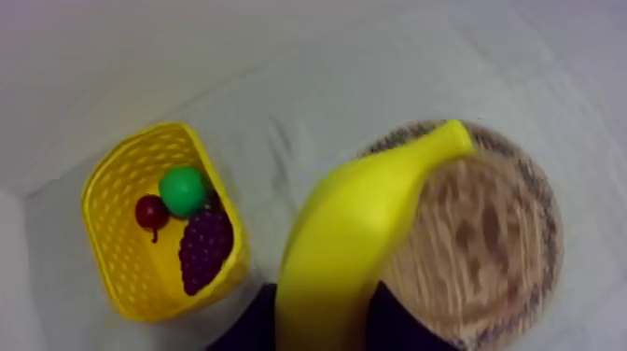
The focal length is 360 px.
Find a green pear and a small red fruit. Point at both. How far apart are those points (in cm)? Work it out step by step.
Green pear: at (184, 189), depth: about 44.9 cm
Small red fruit: at (151, 212), depth: about 45.9 cm
Gap across the image: about 6.3 cm
Depth gap = 45.9 - 44.9 = 1.0 cm
Total distance = sqrt(gap across the image^2 + depth gap^2) = sqrt(6.3^2 + 1.0^2) = 6.4 cm
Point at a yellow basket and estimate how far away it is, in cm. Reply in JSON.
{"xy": [112, 253], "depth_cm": 39.3}
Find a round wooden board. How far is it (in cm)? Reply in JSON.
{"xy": [489, 248], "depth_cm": 43.5}
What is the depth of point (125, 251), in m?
0.421
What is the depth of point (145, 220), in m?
0.459
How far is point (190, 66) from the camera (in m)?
0.513
